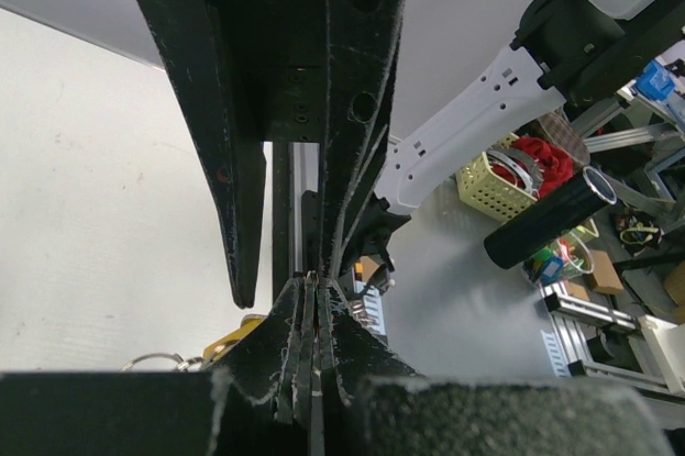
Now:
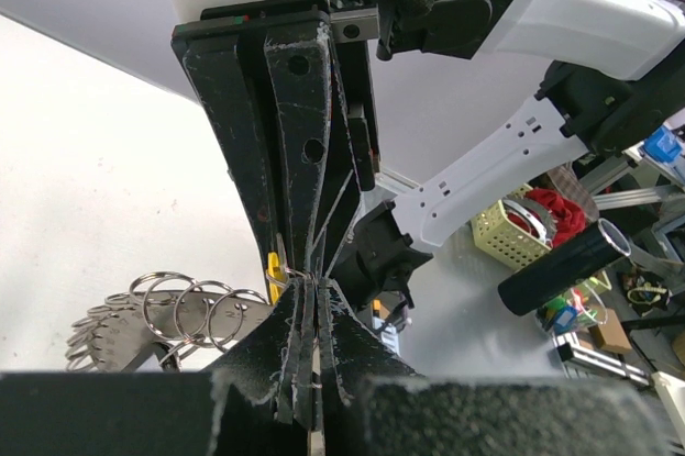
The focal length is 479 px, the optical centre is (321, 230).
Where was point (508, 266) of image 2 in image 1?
[494, 219]
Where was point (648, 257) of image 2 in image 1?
[640, 197]
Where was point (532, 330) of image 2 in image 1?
[519, 282]
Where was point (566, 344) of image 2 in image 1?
[554, 294]
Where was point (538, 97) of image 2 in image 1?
[513, 46]
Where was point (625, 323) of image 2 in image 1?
[617, 264]
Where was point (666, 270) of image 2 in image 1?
[659, 209]
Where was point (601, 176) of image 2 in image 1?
[594, 117]
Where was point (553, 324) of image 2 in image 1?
[540, 275]
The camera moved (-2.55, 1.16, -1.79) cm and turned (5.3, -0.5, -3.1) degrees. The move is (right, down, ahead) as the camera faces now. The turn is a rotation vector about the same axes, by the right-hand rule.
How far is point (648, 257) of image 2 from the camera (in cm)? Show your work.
Match in image 1: (640, 197)
Lens distortion: small
Corrected for the turn = (640, 197) rotated by (-5.3, 0.5, 3.1) degrees = (646, 259)
Parallax in x = 646 - 648 = -2 px, too small to triangulate
Estimated depth ≈ 335.0 cm
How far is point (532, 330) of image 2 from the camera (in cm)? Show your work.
Match in image 1: (519, 282)
Lens distortion: small
Corrected for the turn = (519, 282) rotated by (-5.3, 0.5, 3.1) degrees = (523, 339)
Parallax in x = 523 - 532 = -9 px, too small to triangulate
Estimated depth ≈ 84.6 cm
